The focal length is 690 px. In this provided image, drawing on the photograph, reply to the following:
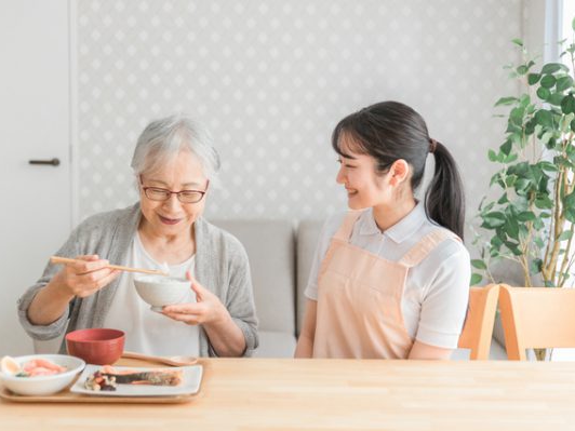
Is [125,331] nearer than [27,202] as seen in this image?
Yes

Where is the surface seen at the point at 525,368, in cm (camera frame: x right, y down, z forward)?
(49, 31, 141)

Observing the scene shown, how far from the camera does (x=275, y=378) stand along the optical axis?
130cm

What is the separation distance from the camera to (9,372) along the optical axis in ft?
3.93

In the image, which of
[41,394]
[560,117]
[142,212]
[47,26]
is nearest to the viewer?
[41,394]

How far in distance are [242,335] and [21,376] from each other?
64cm

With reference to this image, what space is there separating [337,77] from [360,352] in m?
2.10

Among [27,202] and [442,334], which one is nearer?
[442,334]

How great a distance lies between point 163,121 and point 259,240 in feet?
4.92

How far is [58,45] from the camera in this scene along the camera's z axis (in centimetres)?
347

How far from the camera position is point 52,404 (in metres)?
1.16

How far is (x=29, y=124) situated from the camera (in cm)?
352

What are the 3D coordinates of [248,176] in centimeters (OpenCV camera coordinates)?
(-20, -20, 351)

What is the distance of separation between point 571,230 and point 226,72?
71.0 inches

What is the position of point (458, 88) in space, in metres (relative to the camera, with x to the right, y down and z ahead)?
(0.86, -0.64, 3.48)

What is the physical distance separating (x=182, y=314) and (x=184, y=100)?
220 centimetres

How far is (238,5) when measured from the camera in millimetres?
3450

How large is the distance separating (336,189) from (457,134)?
0.67 metres

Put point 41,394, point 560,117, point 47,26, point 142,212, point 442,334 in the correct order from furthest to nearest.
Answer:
1. point 47,26
2. point 560,117
3. point 142,212
4. point 442,334
5. point 41,394

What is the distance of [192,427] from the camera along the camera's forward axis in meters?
1.08

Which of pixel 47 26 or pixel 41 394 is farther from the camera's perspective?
pixel 47 26

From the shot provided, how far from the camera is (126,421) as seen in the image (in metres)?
1.09

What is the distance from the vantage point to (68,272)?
145 centimetres
